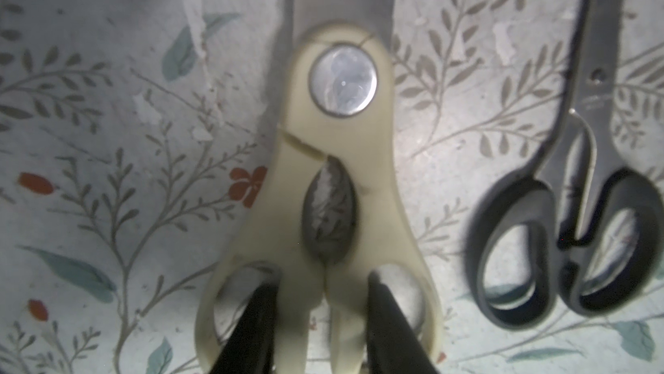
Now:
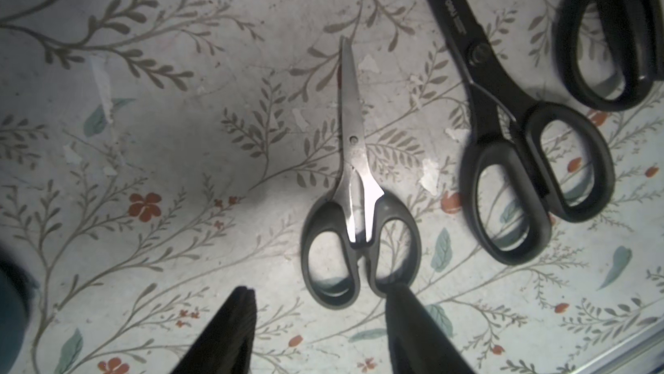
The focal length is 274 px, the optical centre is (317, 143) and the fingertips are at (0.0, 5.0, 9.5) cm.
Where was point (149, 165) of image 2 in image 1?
[258, 124]
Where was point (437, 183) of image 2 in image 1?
out of view
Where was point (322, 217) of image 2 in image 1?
[520, 204]
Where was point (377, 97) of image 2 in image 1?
out of view
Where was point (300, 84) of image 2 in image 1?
out of view
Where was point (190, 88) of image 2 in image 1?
out of view
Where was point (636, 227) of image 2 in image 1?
out of view
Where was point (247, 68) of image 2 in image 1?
out of view
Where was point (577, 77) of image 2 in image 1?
out of view
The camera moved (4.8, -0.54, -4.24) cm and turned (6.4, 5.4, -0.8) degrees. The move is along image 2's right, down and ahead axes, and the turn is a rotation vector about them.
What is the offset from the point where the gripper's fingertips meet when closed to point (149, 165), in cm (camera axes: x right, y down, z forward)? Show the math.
Match in image 1: (258, 124)
Lens distortion: small
Corrected for the turn = (258, 124) rotated by (-6.4, -5.4, 0.8) degrees = (231, 154)
Parallax in x = 231 − 149 = 82 px
Pixels from centre = 231 − 317 = -86 px
Depth = (focal length × move right − pixels from centre × move ahead) ÷ parallax = (274 × 4.8 − (-86) × (-4.24)) ÷ 82 = (1315.2 − 364.64) ÷ 82 = 950.56 ÷ 82 = 11.6 cm
Right of the camera = (x − centre x) × depth ÷ focal length = (149 − 317) × 11.6 ÷ 274 = -7.1 cm
Down from the camera = (y − centre y) × depth ÷ focal length = (165 − 143) × 11.6 ÷ 274 = 0.9 cm
Offset = (right, down, depth) − fingertips = (-7.1, 0.9, 11.6) − (0.0, 5.0, 9.5) = (-7.1, -4.1, 2.1) cm
Between the fingers? no
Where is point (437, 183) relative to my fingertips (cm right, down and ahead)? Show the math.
Match in image 1: out of view, so can't triangulate
Depth ≈ 13.3 cm
Right of the camera = (x − centre x) × depth ÷ focal length = (437 − 317) × 13.3 ÷ 274 = 5.8 cm
Down from the camera = (y − centre y) × depth ÷ focal length = (183 − 143) × 13.3 ÷ 274 = 1.9 cm
Offset = (right, down, depth) − fingertips = (5.8, 1.9, 13.3) − (0.0, 5.0, 9.5) = (5.8, -3.1, 3.8) cm
Between the fingers? no
